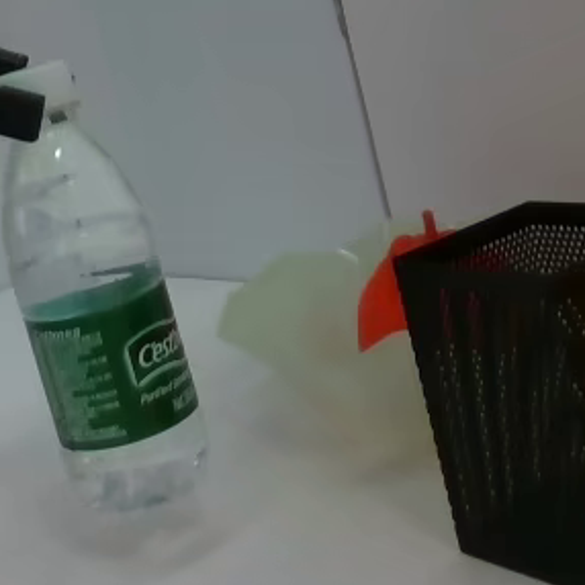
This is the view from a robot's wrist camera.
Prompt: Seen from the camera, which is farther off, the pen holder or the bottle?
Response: Farther: the bottle

